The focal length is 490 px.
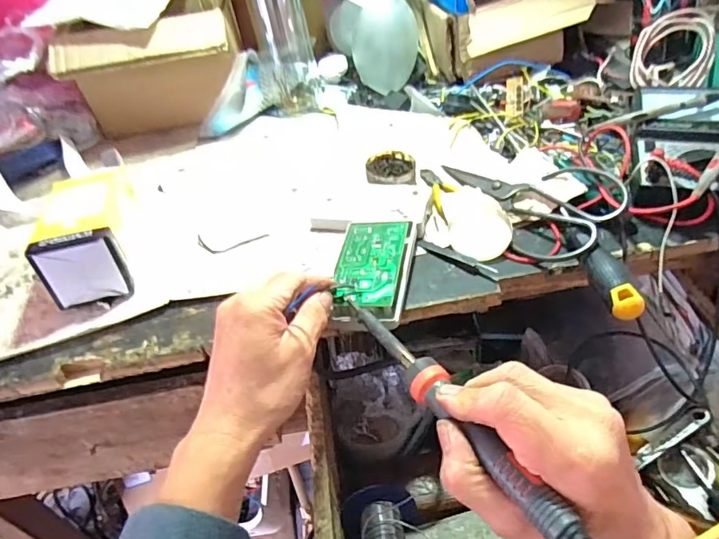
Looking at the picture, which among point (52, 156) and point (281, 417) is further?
point (52, 156)

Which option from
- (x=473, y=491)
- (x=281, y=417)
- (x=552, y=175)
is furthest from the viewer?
(x=552, y=175)

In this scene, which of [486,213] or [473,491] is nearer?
[473,491]

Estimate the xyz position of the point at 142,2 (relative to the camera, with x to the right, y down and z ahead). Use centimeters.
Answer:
(-27.3, -33.7, 61.9)

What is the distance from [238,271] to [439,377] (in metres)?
0.235

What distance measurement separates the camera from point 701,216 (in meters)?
0.400

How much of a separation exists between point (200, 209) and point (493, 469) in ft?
1.335

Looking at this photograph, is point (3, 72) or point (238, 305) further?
point (3, 72)

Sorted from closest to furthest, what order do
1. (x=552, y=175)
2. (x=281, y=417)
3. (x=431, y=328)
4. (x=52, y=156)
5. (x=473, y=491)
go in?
(x=473, y=491) → (x=281, y=417) → (x=552, y=175) → (x=431, y=328) → (x=52, y=156)

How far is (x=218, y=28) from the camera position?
0.609 m

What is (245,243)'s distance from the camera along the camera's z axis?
486 mm

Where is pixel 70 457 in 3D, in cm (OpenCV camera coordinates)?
(-29.0, 19.0, 49.5)

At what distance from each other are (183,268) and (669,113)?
48.7 cm

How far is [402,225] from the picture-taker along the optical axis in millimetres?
432

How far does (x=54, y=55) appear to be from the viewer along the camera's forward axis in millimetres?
580

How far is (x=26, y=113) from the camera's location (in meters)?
0.612

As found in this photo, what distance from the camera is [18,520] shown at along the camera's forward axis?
26.19 inches

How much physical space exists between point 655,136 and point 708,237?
11.1 centimetres

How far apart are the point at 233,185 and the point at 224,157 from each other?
78 millimetres

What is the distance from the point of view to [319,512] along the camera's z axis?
372mm

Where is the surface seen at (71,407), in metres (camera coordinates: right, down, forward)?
(-0.275, 0.132, 0.471)

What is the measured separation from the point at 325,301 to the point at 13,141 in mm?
475

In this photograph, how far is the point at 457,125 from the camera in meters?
0.570
